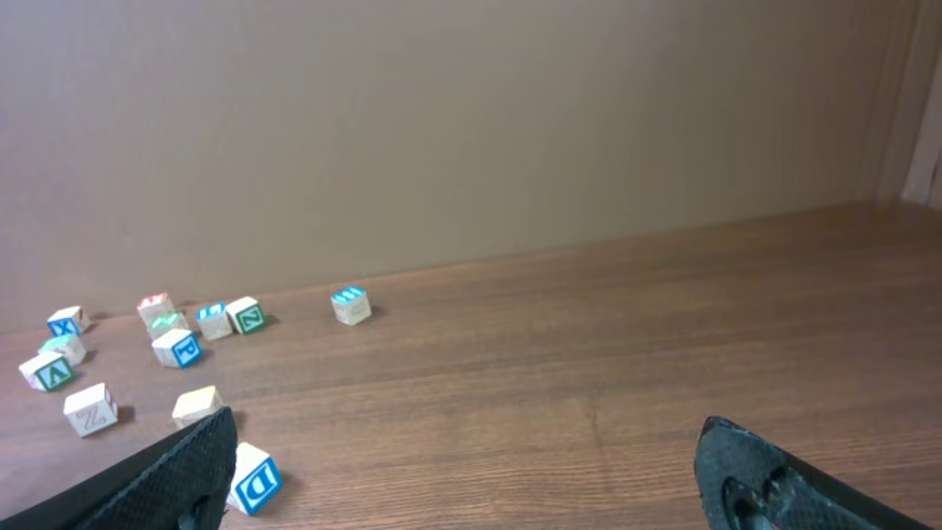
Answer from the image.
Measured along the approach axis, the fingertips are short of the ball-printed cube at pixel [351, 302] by 15.2 inches.
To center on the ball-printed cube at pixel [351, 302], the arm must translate left.
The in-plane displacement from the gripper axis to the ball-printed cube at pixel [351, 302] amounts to 5.1 inches to the left and 7.3 inches down.
